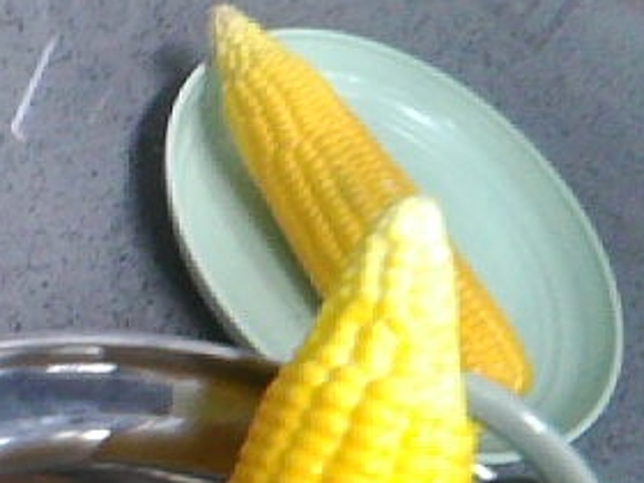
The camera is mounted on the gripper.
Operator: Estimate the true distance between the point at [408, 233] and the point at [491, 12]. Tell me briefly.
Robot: Just about 43 cm.
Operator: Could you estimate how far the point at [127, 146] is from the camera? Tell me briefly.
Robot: 41 cm, roughly.
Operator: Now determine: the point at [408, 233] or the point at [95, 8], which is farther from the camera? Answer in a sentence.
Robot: That would be the point at [95, 8].
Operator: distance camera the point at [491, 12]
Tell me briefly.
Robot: Depth: 60 cm.
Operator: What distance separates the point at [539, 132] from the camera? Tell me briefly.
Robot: Maybe 55 cm.
